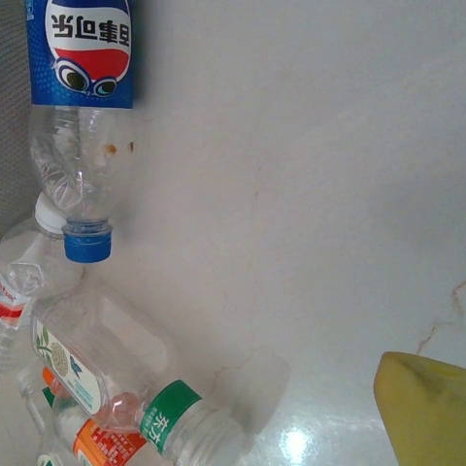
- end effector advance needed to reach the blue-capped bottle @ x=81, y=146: 13 cm
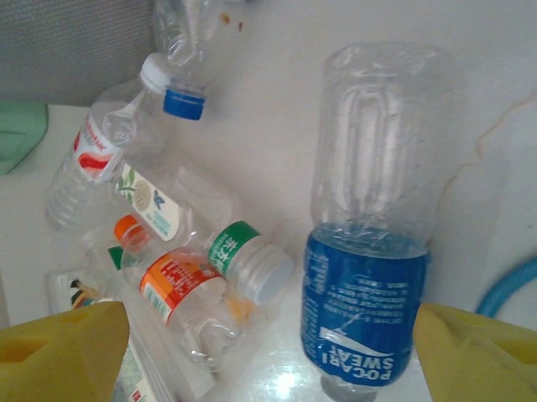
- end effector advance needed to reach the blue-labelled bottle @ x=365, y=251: 6 cm
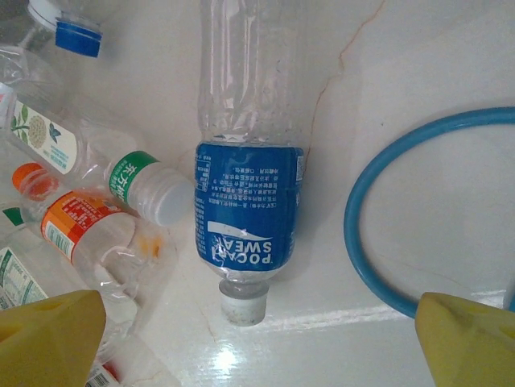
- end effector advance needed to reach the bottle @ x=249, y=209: 7 cm
